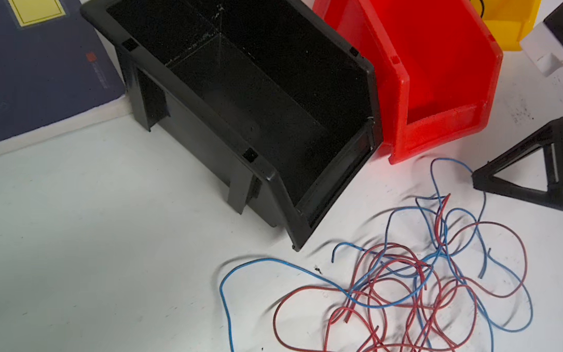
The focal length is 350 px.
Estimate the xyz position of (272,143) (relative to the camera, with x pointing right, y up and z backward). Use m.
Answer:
(-0.005, 0.024, -0.298)

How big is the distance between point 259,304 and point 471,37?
0.285 metres

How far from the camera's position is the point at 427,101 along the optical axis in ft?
1.180

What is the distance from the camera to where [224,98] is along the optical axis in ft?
1.003

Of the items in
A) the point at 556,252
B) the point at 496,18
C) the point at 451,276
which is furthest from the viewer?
the point at 496,18

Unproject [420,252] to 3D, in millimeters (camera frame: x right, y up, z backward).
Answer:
(122, -63, -289)

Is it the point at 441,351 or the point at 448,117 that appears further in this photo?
the point at 448,117

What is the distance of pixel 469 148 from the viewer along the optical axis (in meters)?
0.350

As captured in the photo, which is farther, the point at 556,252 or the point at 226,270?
the point at 556,252

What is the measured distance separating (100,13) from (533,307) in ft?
1.297

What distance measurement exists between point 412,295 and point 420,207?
7.8cm

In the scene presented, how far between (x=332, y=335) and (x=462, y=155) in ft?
0.725

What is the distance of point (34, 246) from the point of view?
23.4 cm

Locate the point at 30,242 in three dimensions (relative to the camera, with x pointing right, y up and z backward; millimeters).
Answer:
(-154, -40, -235)

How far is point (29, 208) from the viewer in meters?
0.243

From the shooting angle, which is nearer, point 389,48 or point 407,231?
point 389,48

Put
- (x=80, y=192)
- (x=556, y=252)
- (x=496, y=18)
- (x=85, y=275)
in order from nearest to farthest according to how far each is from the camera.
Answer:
(x=85, y=275) → (x=80, y=192) → (x=556, y=252) → (x=496, y=18)

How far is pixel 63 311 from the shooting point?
0.729ft

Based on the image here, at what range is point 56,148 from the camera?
0.263m

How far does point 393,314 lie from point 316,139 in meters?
0.151

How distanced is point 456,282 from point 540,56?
0.182 m

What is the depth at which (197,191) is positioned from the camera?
27.0 cm

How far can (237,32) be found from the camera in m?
0.316
